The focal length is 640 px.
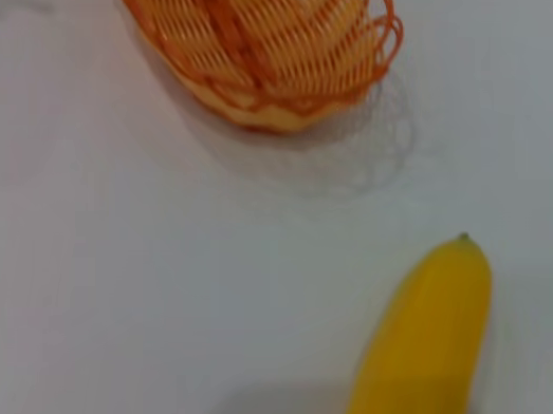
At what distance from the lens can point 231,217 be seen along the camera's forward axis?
286 millimetres

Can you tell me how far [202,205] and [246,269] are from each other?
0.04 metres

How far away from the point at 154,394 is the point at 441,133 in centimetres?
20.5

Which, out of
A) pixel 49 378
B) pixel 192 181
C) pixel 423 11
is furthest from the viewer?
pixel 423 11

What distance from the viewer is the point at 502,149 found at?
0.35m

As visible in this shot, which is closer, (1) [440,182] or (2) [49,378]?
(2) [49,378]

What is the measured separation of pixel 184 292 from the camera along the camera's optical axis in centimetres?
26.3

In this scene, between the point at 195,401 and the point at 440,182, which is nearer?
the point at 195,401

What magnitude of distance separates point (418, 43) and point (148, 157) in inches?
7.35

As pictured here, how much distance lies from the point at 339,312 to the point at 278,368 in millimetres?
38

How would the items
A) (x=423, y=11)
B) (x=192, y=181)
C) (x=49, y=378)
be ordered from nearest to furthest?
(x=49, y=378)
(x=192, y=181)
(x=423, y=11)

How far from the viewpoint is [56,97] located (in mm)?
304

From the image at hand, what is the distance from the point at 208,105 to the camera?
31.5 cm

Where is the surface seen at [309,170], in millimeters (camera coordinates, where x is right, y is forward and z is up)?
(16, 312, 18)

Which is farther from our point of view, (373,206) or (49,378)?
(373,206)

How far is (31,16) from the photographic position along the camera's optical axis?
32.8 cm

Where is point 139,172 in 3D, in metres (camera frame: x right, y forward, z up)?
(-0.062, 0.289, 0.015)

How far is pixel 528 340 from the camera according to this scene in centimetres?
28.7

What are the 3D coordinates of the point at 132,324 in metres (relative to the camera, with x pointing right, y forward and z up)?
(-0.056, 0.252, -0.046)

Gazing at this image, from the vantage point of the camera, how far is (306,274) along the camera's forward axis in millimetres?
278

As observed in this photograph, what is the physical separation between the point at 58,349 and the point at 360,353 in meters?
0.12

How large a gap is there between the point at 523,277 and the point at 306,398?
0.13 m

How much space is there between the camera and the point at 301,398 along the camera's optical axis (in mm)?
248
